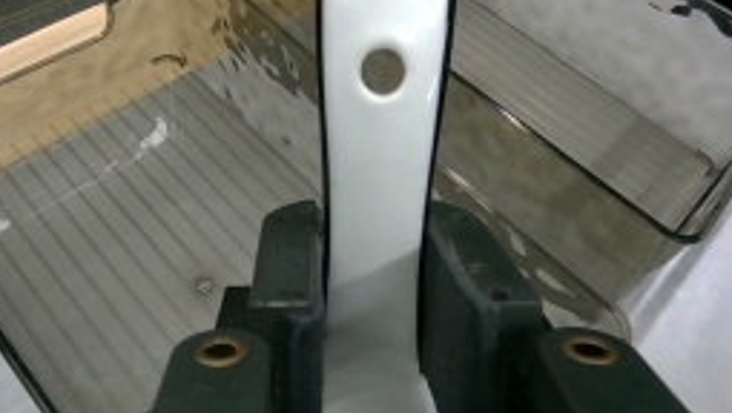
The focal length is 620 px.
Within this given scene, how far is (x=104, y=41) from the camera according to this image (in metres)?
0.30

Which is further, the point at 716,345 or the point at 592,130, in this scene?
the point at 592,130

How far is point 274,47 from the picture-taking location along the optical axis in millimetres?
270

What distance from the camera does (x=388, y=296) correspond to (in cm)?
8.9

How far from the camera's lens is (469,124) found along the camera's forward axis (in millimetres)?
268

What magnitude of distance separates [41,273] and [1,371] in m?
0.04

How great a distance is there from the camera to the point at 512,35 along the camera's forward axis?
1.329ft

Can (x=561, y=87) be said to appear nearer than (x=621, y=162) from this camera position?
No

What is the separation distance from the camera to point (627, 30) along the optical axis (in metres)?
0.36

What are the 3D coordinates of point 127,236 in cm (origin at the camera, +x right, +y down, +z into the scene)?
(-10.7, 1.4, 27.0)

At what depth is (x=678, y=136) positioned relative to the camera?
372mm

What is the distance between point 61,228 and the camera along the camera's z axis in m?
0.27

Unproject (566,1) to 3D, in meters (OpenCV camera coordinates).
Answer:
(0.117, -0.121, 0.376)

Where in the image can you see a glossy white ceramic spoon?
[383,153]

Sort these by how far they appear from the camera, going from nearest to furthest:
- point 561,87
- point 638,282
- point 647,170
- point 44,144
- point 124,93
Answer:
point 638,282 < point 44,144 < point 124,93 < point 647,170 < point 561,87

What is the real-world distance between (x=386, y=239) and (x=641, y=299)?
25.7 centimetres

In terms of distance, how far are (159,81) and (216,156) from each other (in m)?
0.06

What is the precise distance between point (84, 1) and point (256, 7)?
0.270ft
